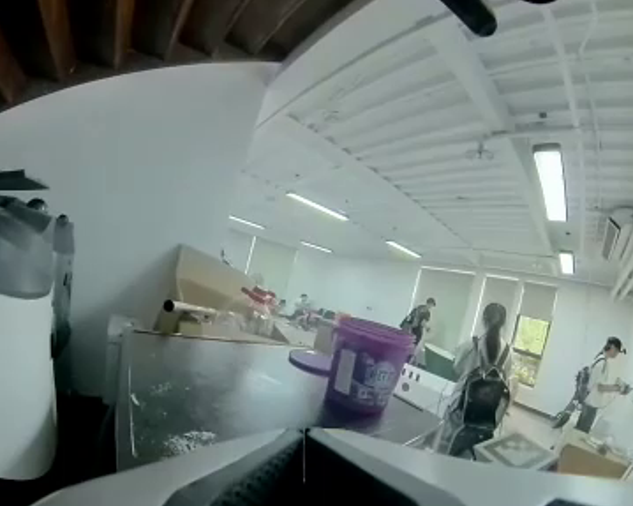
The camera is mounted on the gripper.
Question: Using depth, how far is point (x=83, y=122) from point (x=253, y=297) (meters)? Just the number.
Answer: 1.274

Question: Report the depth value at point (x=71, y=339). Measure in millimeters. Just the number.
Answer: 1070

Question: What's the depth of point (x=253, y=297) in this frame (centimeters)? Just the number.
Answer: 100.5

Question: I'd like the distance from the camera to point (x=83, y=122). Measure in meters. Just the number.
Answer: 1.056

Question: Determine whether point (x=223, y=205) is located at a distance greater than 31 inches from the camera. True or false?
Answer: True.

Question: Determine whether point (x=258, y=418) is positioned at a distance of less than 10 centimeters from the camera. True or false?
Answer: False.

